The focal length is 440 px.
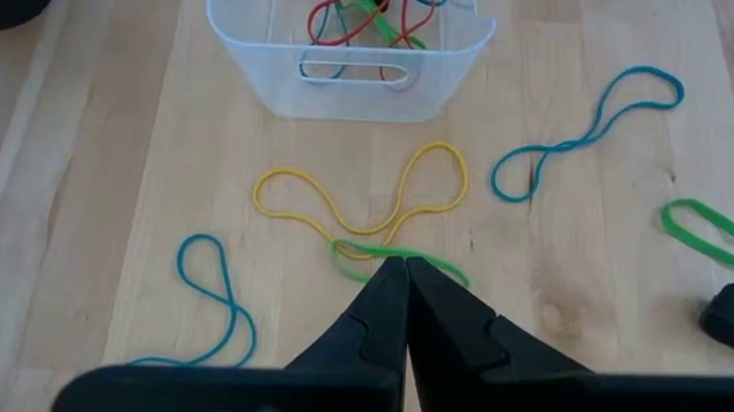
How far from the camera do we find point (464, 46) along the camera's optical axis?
0.30 meters

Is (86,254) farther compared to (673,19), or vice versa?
(673,19)

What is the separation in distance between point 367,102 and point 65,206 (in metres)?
0.19

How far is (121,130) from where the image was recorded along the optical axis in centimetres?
27.5

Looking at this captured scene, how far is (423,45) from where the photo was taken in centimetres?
29.8

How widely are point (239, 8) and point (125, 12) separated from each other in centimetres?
10.5

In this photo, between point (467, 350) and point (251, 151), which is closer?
point (467, 350)

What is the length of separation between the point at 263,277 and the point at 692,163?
0.899 feet

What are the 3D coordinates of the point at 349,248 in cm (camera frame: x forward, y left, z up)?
(25.8, 1.1, -2.5)

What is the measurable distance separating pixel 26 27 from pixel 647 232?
1.420 ft

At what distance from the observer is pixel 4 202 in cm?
25.9

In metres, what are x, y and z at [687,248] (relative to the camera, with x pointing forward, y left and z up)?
(0.264, -0.188, -0.025)

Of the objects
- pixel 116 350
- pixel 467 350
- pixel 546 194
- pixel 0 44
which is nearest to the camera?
pixel 467 350

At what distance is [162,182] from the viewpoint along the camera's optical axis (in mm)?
266

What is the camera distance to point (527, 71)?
298mm

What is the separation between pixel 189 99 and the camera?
0.28 meters

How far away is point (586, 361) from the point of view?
244 millimetres

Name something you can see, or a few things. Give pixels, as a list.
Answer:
- green band [373,252]
